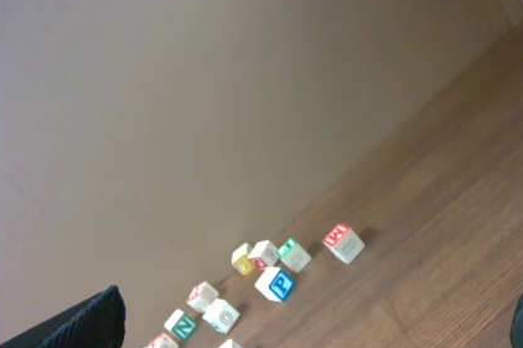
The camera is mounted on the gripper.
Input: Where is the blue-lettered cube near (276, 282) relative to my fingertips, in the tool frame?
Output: 5.2 cm left, then 25.9 cm down, then 30.9 cm forward
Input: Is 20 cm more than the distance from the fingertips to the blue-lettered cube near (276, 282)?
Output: No
